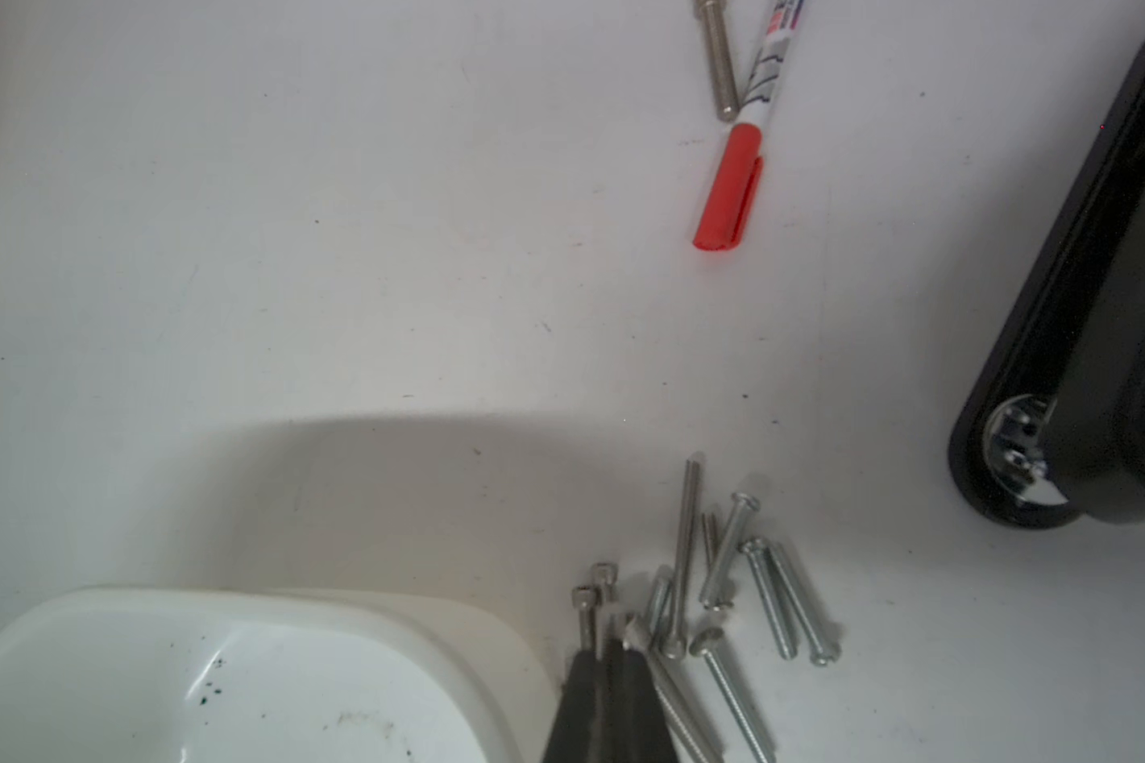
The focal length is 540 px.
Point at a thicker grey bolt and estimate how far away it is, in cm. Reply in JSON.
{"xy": [708, 644], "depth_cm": 16.5}
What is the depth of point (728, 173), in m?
0.18
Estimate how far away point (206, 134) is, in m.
0.24
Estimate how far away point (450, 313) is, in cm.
20.4
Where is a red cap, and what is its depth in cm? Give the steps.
Pixel: (730, 201)
Endpoints: (713, 249), (756, 125)
Span in the image = sqrt((756 - 713)^2 + (249 - 125)^2) = 131 px
Real span ≈ 4.3 cm
Distance from the camera = focal length * real span / span in the image = 540 * 4.3 / 131 = 17.7 cm
